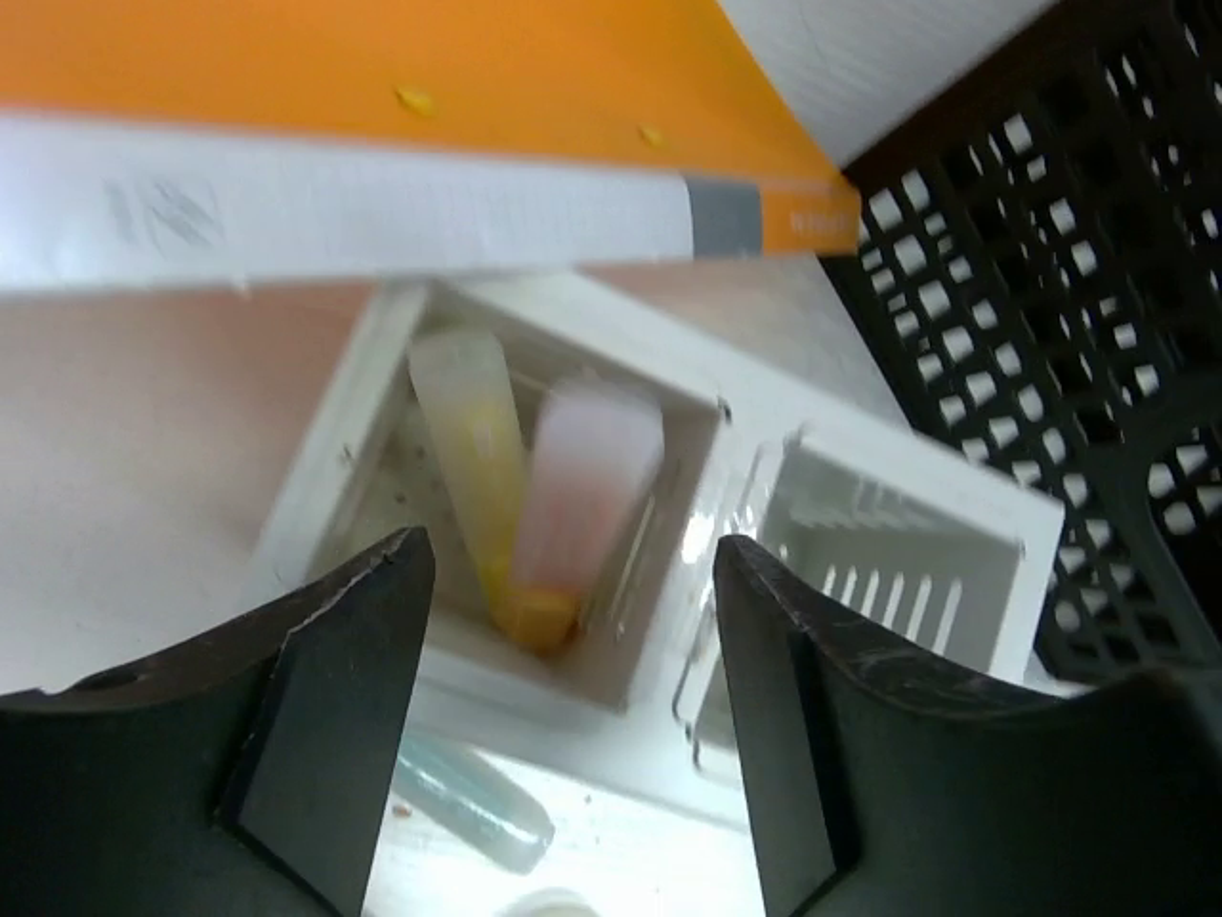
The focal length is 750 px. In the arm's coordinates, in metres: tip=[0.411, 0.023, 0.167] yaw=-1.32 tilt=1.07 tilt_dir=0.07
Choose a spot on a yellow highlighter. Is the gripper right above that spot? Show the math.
Yellow highlighter: pixel (468, 449)
Where the gripper would land: (524, 556)
Offset right in the image ~ -0.017 m
Offset up in the image ~ 0.024 m
Image right, in the arm's axes = (cos(yaw), sin(yaw)) = (cos(-1.32), sin(-1.32)) = (0.248, -0.969)
Image up, in the arm's axes = (-sin(yaw), cos(yaw)) = (0.969, 0.248)
Move = offset right * image right + offset up * image up = -0.017 * (0.248, -0.969) + 0.024 * (0.969, 0.248) = (0.019, 0.022) m
Goal = tip + move = (0.411, 0.023) + (0.019, 0.022) = (0.430, 0.045) m
Length of the move = sqrt(0.019**2 + 0.022**2) = 0.029 m
Lined up (within 0.02 m)? 0.029 >= 0.02, so no
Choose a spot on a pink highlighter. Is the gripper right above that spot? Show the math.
Pink highlighter: pixel (594, 488)
Where the gripper would land: (524, 556)
Offset right in the image ~ 0.013 m
Offset up in the image ~ 0.015 m
Image right, in the arm's axes = (cos(yaw), sin(yaw)) = (cos(-1.32), sin(-1.32)) = (0.248, -0.969)
Image up, in the arm's axes = (-sin(yaw), cos(yaw)) = (0.969, 0.248)
Move = offset right * image right + offset up * image up = 0.013 * (0.248, -0.969) + 0.015 * (0.969, 0.248) = (0.018, -0.009) m
Goal = tip + move = (0.411, 0.023) + (0.018, -0.009) = (0.429, 0.014) m
Length of the move = sqrt(0.018**2 + (-0.009)**2) = 0.02012 m
Lined up (within 0.02 m)? 0.02012 >= 0.02, so no
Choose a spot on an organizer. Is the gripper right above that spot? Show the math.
Organizer: pixel (898, 554)
Where the gripper would land: (524, 556)
Offset right in the image ~ 0.126 m
Offset up in the image ~ 0.002 m
Image right, in the arm's axes = (cos(yaw), sin(yaw)) = (cos(-1.32), sin(-1.32)) = (0.248, -0.969)
Image up, in the arm's axes = (-sin(yaw), cos(yaw)) = (0.969, 0.248)
Move = offset right * image right + offset up * image up = 0.126 * (0.248, -0.969) + 0.002 * (0.969, 0.248) = (0.033, -0.122) m
Goal = tip + move = (0.411, 0.023) + (0.033, -0.122) = (0.444, -0.099) m
Length of the move = sqrt(0.033**2 + (-0.122)**2) = 0.126 m
Lined up (within 0.02 m)? 0.126 >= 0.02, so no
